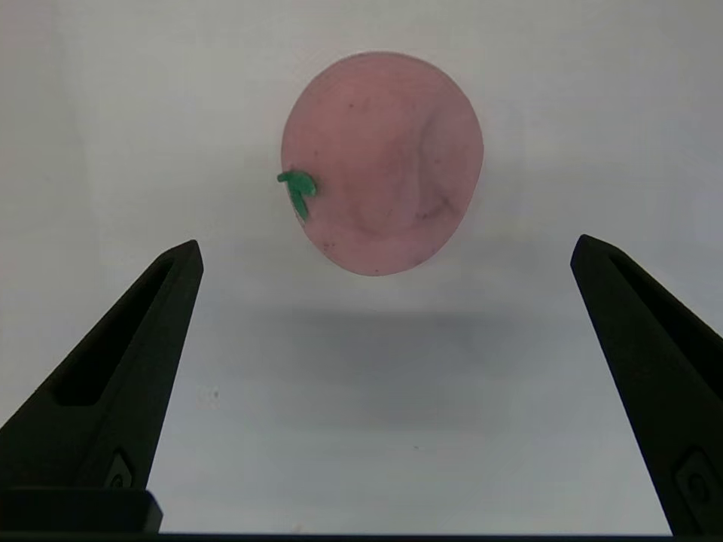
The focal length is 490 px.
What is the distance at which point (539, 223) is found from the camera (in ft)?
0.779

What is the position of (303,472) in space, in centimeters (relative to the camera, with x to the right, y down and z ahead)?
(-3.0, 10.6, 25.0)

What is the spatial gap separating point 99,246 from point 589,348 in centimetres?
24.7

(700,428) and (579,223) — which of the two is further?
(579,223)

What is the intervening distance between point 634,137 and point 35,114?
10.92 inches

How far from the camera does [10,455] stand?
64mm

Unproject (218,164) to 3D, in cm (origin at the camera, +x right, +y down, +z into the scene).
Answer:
(-6.6, -4.9, 21.9)

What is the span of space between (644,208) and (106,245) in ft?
0.847

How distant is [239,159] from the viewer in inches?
8.61

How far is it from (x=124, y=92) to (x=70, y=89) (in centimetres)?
2.6

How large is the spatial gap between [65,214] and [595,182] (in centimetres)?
25.2

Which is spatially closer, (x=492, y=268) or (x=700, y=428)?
(x=700, y=428)

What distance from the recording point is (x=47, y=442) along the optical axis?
6.7 centimetres

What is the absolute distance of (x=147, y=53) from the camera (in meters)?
0.206

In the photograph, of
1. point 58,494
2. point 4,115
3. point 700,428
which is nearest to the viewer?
point 58,494

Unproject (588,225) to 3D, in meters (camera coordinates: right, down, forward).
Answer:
(0.107, -0.021, 0.240)

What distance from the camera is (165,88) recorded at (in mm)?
210

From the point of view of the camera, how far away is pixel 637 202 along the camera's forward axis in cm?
23.8

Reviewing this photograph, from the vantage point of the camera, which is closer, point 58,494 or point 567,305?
point 58,494

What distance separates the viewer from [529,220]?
0.237 meters

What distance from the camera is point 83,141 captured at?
213 millimetres

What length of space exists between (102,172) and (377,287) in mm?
142

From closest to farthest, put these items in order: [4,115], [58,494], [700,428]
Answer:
[58,494] < [700,428] < [4,115]
